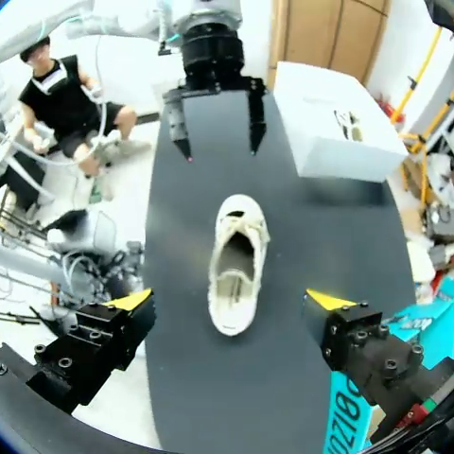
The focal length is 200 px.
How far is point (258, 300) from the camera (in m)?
0.36
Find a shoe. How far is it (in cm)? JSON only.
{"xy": [235, 266], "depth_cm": 31.8}
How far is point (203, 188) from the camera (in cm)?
45.8
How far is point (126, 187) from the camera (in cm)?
134.1
